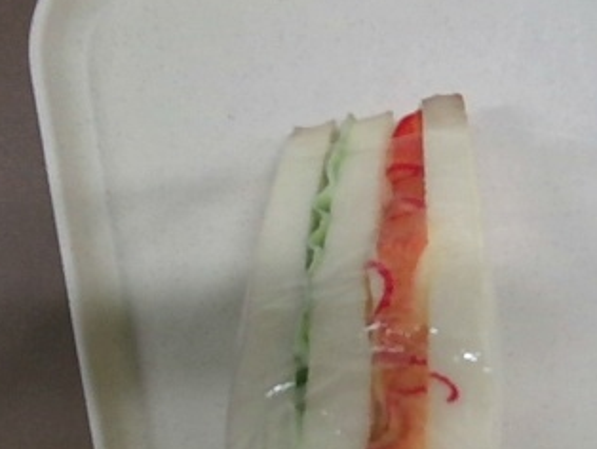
Query: What distance separates the spot at x=54, y=0 from the camera? Use inches.
Result: Roughly 8.6in.
Query: What is the distance between the spot at x=103, y=187 and the spot at x=544, y=206, measured point to point? Use inches.
Result: Close to 4.9in.
Query: camera to the spot at x=544, y=206 distance pls
Use inches.
Result: Depth: 8.0in.
Query: How far are the spot at x=154, y=77 and the spot at x=135, y=352 from each other? Use inches.
Result: Somewhere around 3.0in.
Query: What's the camera depth reading for the spot at x=154, y=77? Use inches.
Result: Close to 8.6in.
